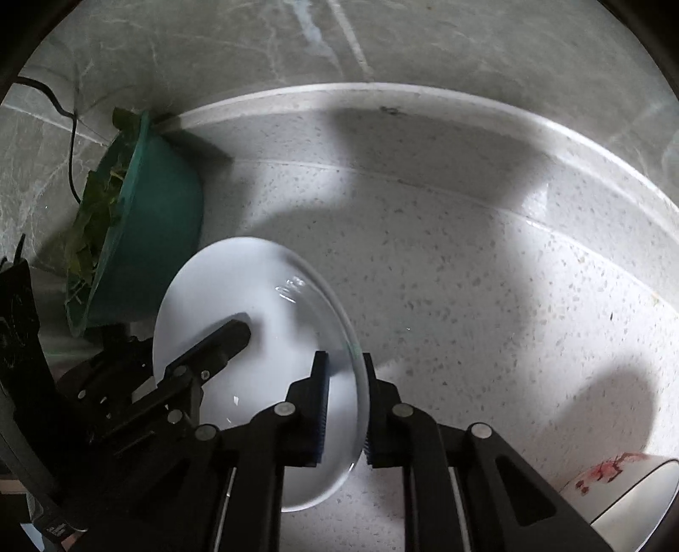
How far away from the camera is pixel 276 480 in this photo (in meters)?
0.050

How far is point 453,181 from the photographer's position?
0.413 ft

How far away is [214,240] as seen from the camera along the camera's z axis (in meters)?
0.189

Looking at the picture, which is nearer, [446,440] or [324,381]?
[446,440]

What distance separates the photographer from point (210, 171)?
0.657 ft

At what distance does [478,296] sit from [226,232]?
0.179 meters

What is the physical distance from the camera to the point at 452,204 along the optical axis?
130mm

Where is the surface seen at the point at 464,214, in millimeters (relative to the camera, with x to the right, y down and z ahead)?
(70, -46, 127)

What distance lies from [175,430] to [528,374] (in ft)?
0.535

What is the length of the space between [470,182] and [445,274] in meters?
0.055

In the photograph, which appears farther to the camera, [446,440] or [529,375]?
[529,375]

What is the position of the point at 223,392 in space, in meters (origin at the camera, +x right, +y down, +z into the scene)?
(-0.078, 0.064, 0.154)

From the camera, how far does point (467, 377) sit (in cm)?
12.2

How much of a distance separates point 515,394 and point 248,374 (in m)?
0.161

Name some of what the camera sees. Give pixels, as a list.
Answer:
- black cable (71, 140)

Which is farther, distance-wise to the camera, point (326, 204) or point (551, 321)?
point (326, 204)

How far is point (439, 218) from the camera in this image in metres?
0.132

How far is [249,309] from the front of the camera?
0.147m
